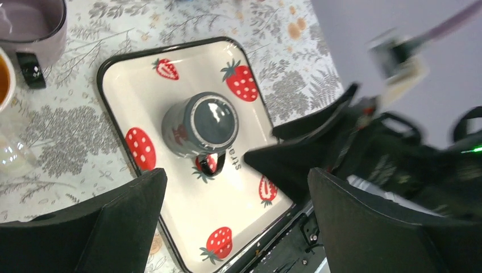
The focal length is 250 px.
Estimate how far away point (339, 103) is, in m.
0.286
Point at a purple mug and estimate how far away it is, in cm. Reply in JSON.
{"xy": [32, 18], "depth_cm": 29.0}
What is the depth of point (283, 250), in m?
0.483
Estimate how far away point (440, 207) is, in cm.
20.8
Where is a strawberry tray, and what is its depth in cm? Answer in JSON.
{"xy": [221, 209], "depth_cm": 41.5}
